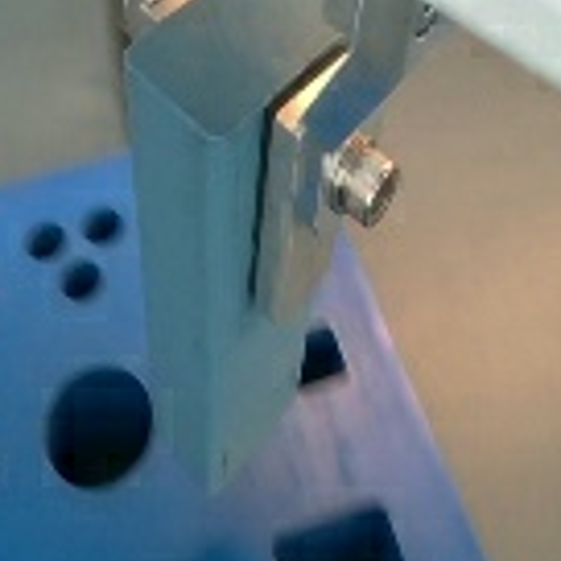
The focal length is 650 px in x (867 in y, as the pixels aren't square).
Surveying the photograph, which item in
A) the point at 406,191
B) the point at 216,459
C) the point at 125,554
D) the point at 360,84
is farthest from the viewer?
the point at 406,191

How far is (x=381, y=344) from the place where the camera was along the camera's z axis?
0.897ft

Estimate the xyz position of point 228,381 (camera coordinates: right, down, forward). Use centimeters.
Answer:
(-1.3, 1.9, 15.7)

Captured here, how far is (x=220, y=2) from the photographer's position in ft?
0.42

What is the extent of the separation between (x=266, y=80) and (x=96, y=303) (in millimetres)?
178

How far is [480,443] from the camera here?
12.26 inches

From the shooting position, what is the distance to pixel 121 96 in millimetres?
430

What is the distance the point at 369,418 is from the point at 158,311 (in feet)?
0.41

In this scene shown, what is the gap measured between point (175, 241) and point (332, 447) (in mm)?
133

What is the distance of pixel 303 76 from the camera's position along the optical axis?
120mm

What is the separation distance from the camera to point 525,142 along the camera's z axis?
424 mm

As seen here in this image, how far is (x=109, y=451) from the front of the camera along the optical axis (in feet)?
0.94

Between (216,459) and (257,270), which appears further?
(216,459)

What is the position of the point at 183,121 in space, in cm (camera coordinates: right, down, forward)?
(-1.7, -2.0, 11.2)

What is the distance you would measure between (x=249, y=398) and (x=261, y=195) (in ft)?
0.19

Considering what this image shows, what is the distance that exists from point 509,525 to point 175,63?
0.779 feet

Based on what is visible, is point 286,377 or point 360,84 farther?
point 286,377

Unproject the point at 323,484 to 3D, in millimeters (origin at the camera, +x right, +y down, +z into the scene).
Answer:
(16, 57, 238)

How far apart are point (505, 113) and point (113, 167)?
0.26 m

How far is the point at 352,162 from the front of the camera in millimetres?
112

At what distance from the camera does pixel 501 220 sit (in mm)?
387

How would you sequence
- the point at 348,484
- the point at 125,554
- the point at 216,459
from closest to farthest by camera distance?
the point at 216,459
the point at 125,554
the point at 348,484

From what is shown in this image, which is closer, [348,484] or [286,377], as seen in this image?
[286,377]
